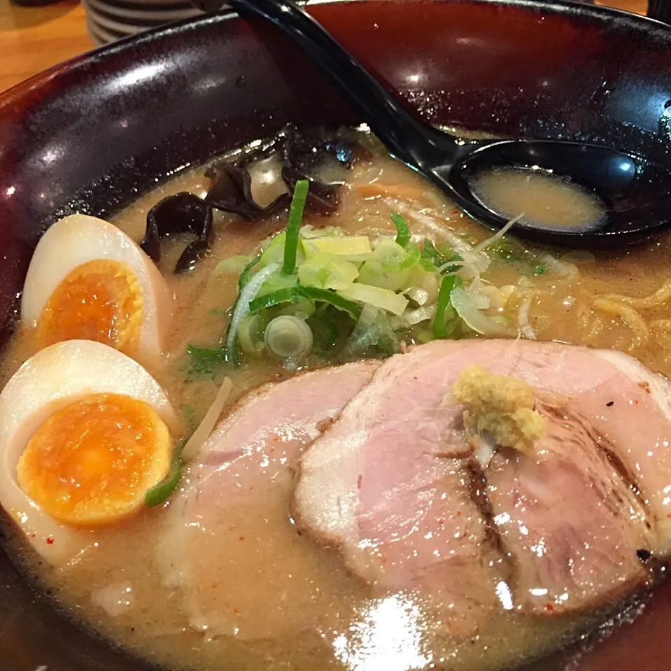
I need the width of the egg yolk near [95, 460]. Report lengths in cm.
3.7cm
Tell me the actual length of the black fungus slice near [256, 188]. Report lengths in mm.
78mm
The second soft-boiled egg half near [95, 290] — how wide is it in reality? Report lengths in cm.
4.2cm
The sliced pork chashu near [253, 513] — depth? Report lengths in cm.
23.8cm
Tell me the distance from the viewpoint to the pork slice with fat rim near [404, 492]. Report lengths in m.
0.235m
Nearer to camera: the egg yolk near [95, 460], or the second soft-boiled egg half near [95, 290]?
The egg yolk
